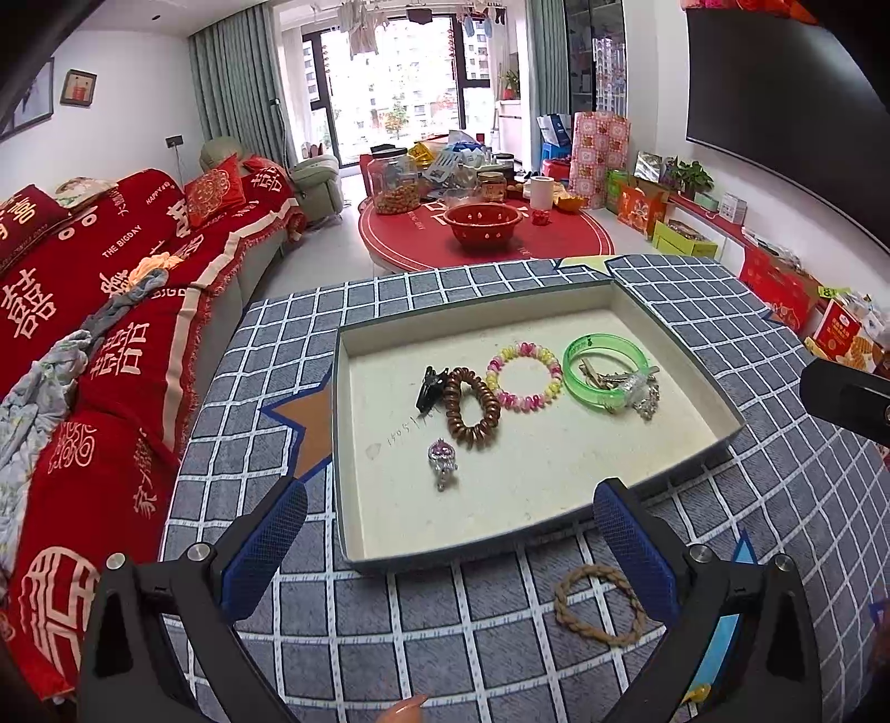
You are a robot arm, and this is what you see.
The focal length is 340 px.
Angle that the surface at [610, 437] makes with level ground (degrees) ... 1 degree
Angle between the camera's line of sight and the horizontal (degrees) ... 42 degrees
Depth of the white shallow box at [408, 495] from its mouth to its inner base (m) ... 0.028 m
